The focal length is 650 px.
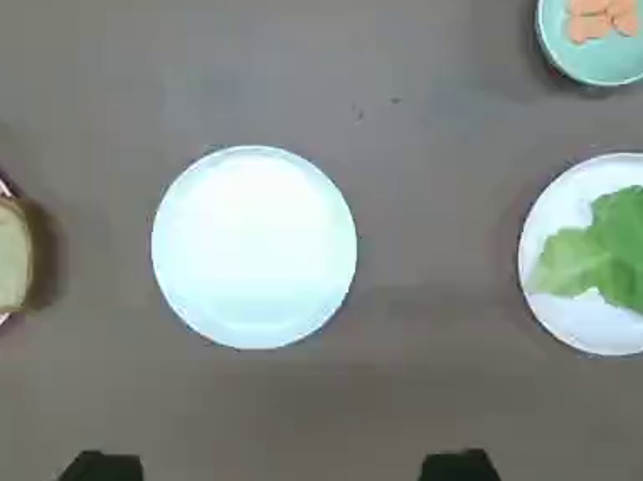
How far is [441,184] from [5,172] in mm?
401

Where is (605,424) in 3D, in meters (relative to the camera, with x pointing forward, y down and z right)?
(0.620, 0.179, 0.275)

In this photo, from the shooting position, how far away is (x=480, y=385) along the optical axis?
2.024ft

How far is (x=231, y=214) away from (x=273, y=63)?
14.1 cm

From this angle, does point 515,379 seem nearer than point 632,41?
No

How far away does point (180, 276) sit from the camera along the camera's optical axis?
1.936ft

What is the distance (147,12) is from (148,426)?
38.6cm

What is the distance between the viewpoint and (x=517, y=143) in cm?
59.2

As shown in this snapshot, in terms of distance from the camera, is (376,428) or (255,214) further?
(376,428)

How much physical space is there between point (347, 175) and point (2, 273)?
1.039 ft

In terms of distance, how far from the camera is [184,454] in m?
0.629

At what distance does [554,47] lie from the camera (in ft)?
1.895

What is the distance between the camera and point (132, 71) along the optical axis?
590 mm

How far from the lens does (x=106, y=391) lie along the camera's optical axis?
0.623 metres

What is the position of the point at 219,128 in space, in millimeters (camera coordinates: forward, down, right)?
(594, -101, -92)

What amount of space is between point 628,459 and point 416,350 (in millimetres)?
237

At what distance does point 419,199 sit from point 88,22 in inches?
13.28

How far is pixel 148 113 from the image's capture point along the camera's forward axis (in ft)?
1.949

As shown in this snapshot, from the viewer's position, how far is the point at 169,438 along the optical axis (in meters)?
0.627

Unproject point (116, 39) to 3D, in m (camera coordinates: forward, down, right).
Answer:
(0.587, -0.180, -0.183)
